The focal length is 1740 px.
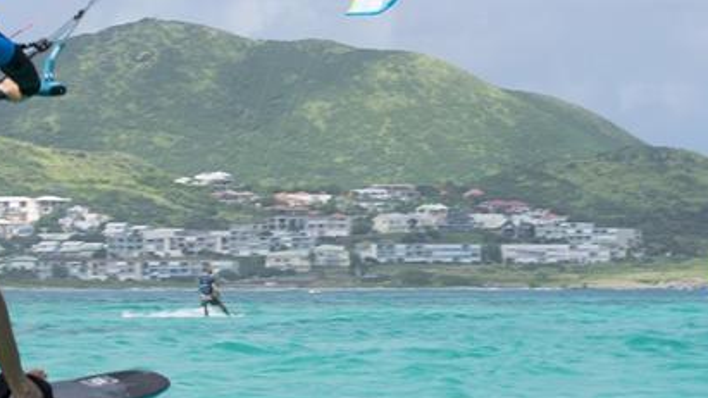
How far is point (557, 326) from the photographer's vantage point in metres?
72.2

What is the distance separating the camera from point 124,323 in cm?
7837

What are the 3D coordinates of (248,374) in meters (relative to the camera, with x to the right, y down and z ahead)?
(-2.08, 3.47, 34.32)

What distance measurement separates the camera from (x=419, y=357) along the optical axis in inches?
1735

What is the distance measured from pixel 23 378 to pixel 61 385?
44.4 inches

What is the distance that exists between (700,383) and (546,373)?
486 cm

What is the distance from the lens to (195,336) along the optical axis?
56728 mm

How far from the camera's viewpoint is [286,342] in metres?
55.2

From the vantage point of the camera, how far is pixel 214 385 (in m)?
30.8

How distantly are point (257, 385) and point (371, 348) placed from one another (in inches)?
740

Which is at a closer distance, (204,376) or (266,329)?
(204,376)

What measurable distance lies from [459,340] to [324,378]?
2271cm

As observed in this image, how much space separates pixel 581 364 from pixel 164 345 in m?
15.4

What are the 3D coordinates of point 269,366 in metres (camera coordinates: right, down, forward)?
(-1.87, 3.70, 38.44)

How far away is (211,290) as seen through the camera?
235 ft

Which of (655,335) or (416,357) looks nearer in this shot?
(416,357)

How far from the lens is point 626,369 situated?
1419 inches

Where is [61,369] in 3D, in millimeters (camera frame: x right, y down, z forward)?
(-6989, 4071, 41491)

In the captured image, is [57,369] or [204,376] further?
[57,369]

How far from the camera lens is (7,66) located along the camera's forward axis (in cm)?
875

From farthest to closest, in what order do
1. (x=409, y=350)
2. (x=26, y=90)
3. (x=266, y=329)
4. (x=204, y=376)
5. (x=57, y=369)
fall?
(x=266, y=329), (x=409, y=350), (x=57, y=369), (x=204, y=376), (x=26, y=90)

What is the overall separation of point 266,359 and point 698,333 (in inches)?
786

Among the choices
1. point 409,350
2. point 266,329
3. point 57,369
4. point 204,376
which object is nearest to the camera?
point 204,376
